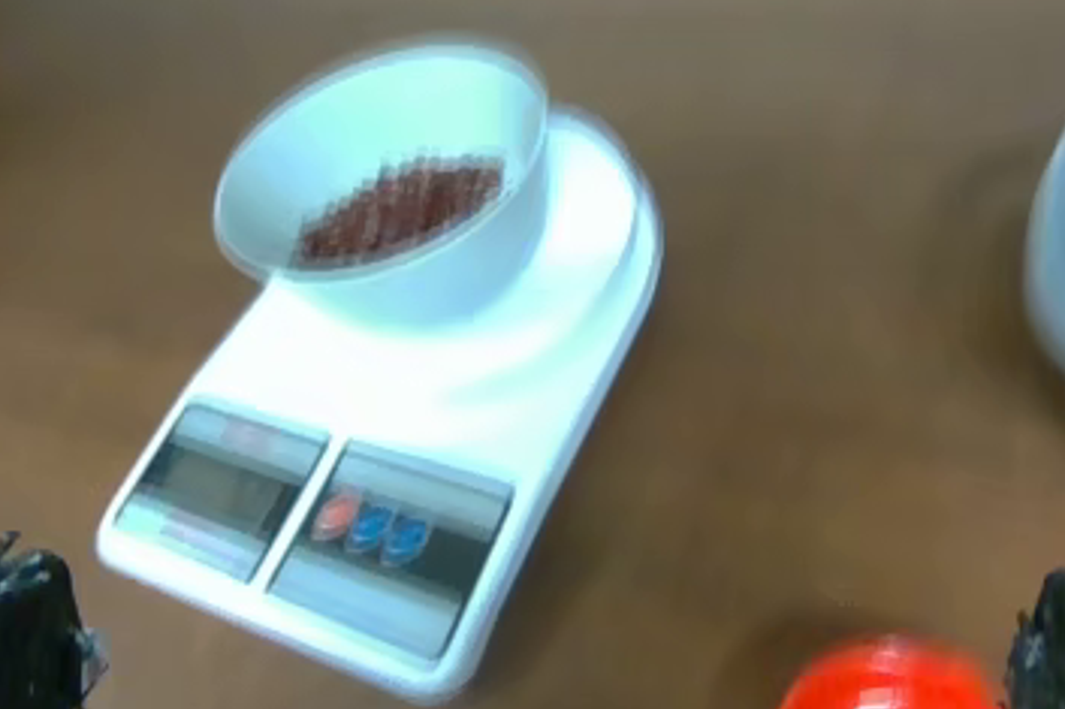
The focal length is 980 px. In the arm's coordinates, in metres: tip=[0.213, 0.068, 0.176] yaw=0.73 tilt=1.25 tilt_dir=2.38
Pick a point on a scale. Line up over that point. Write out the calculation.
Scale: at (333, 499)
Going straight down, the gripper lands: below the image
Offset right in the image: about -0.117 m
Offset up in the image: about 0.133 m
Image right, in the arm's axes = (cos(yaw), sin(yaw)) = (cos(0.73), sin(0.73)) = (0.745, 0.667)
Image up, in the arm's axes = (-sin(yaw), cos(yaw)) = (-0.667, 0.745)
Move = offset right * image right + offset up * image up = -0.117 * (0.745, 0.667) + 0.133 * (-0.667, 0.745) = (-0.176, 0.021) m
New position = tip + move = (0.213, 0.068) + (-0.176, 0.021) = (0.037, 0.089) m
Length of the move = sqrt((-0.176)^2 + 0.021^2) = 0.177 m
Lined up before the move (within 0.02 m)? 0.177 >= 0.02, so no
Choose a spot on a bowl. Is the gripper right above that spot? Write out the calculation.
Bowl: at (438, 98)
Going straight down, the gripper lands: below the image
Offset right in the image: about -0.078 m
Offset up in the image: about 0.277 m
Image right, in the arm's axes = (cos(yaw), sin(yaw)) = (cos(0.73), sin(0.73)) = (0.745, 0.667)
Image up, in the arm's axes = (-sin(yaw), cos(yaw)) = (-0.667, 0.745)
Move = offset right * image right + offset up * image up = -0.078 * (0.745, 0.667) + 0.277 * (-0.667, 0.745) = (-0.243, 0.154) m
New position = tip + move = (0.213, 0.068) + (-0.243, 0.154) = (-0.030, 0.222) m
Length of the move = sqrt((-0.243)^2 + 0.154^2) = 0.288 m
Lined up (within 0.02 m)? 0.288 >= 0.02, so no
